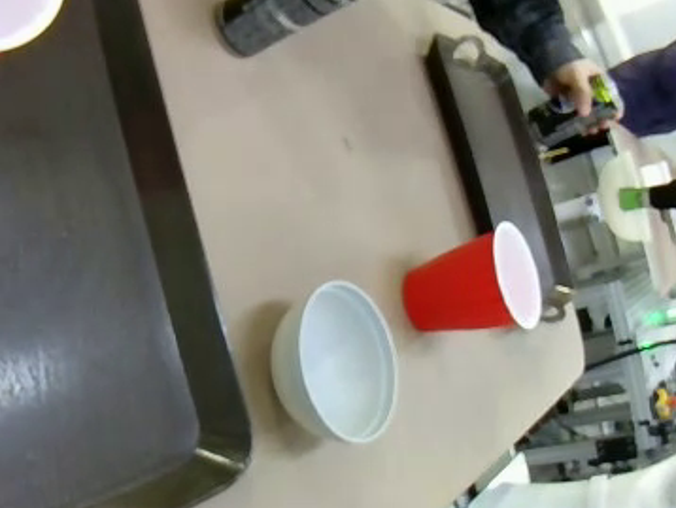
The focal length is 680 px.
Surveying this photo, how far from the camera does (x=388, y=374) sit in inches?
20.00

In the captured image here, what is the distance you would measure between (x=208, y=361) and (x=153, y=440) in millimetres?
58

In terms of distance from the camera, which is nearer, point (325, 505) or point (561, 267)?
point (325, 505)

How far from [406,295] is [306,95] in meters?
0.206

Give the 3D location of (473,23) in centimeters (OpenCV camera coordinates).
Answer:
(22.3, -37.7, 106.5)

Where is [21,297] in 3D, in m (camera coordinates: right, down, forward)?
(-0.160, 0.020, 0.321)

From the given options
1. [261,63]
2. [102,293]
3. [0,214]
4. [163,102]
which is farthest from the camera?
[261,63]

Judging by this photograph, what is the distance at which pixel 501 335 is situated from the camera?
81.8 centimetres

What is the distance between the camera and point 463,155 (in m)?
0.825

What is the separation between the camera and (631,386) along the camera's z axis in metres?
2.292

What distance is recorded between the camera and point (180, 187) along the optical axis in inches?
15.83

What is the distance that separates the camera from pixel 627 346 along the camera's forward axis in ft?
7.483

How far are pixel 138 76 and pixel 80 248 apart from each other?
0.396 ft

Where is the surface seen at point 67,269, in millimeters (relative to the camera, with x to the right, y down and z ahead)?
(-145, 7, 349)

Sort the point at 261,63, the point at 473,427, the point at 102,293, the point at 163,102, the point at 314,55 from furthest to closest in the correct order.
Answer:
the point at 473,427 → the point at 314,55 → the point at 261,63 → the point at 163,102 → the point at 102,293

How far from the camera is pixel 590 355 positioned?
2427 mm

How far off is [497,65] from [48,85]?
804mm

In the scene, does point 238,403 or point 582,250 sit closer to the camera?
point 238,403

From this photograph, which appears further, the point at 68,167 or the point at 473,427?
the point at 473,427

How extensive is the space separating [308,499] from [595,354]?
86.41 inches

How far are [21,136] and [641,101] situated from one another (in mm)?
2401

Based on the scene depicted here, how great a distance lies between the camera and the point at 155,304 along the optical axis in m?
0.393

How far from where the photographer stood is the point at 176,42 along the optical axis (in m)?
0.471
